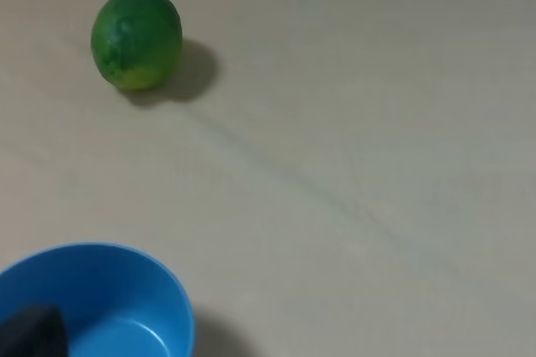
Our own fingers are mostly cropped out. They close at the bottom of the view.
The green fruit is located 0.431 m from the end effector's fingertips.
